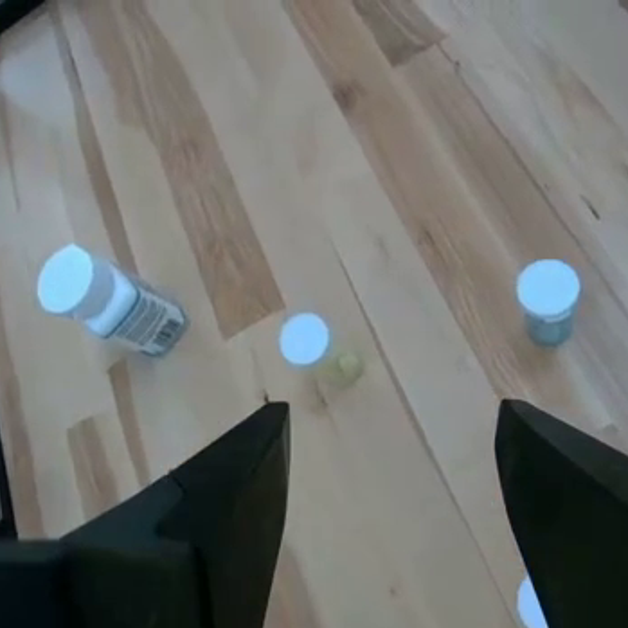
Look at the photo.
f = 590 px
**Which way in the image should the blue bottle at (x=546, y=299) be dragged so it ends up nearer the yellow-green bottle at (x=308, y=346), right or left?**
left

**Suppose a toss meant for the yellow-green bottle at (x=308, y=346) hit the blue bottle at (x=546, y=299) instead. Did it go wide to the left or right of the target, as seen by the camera?**
right

